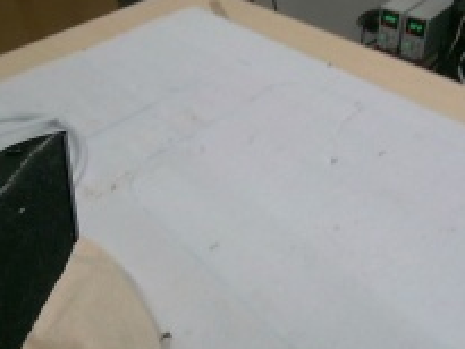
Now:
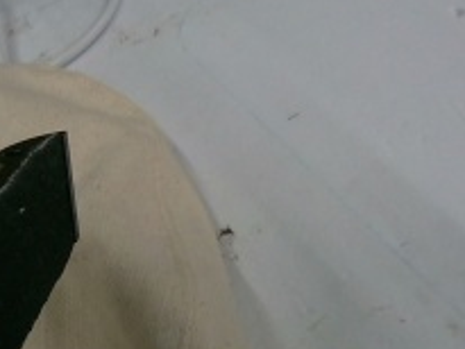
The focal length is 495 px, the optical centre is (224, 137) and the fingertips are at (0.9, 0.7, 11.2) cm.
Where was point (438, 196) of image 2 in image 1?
[314, 296]
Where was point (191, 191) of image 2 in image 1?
[140, 307]
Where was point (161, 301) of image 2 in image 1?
out of view
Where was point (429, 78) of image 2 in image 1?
[310, 211]
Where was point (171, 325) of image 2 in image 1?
out of view
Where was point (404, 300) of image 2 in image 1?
out of view
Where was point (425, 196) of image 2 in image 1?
[305, 296]
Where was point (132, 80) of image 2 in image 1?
[96, 226]
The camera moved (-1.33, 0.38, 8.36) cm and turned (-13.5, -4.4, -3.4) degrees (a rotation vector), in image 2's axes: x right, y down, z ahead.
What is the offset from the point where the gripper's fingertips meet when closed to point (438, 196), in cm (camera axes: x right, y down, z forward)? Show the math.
Same point in image 1: (314, 296)
Lens distortion: small
Without the rotation = (314, 296) rotated by (13.5, 4.4, 3.4) degrees = (343, 182)
Shift in x = 343 − 438 = -95 px
Pixels from centre = 343 − 224 = 119 px
Depth = (focal length × move right − pixels from centre × move ahead) / shift = (495 × (-1.33) − 119 × 8.36) / (-95) = (-658.35 − 994.84) / (-95) = -1653.19 / (-95) = 17.4 cm
Right of the camera = (x − centre x) × depth / focal length = (438 − 224) × 17.4 / 495 = 7.5 cm
Down from the camera = (y − centre y) × depth / focal length = (196 − 137) × 17.4 / 495 = 2.1 cm
Offset = (right, down, depth) − fingertips = (7.5, 2.1, 17.4) − (0.9, 0.7, 11.2) = (6.6, 1.4, 6.2) cm
Between the fingers? no
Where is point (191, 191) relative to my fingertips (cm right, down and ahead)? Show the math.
Same point in image 1: (140, 307)
Lens distortion: small
Without the rotation = (140, 307) rotated by (13.5, 4.4, 3.4) degrees = (176, 179)
Shift in x = 176 − 191 = -15 px
Pixels from centre = 176 − 224 = -48 px
Depth = (focal length × move right − pixels from centre × move ahead) / shift = (495 × (-1.33) − (-48) × 8.36) / (-15) = (-658.35 − (-401.28)) / (-15) = -257.07 / (-15) = 17.1 cm
Right of the camera = (x − centre x) × depth / focal length = (191 − 224) × 17.1 / 495 = -1.1 cm
Down from the camera = (y − centre y) × depth / focal length = (191 − 137) × 17.1 / 495 = 1.9 cm
Offset = (right, down, depth) − fingertips = (-1.1, 1.9, 17.1) − (0.9, 0.7, 11.2) = (-2.0, 1.2, 5.9) cm
Between the fingers? no
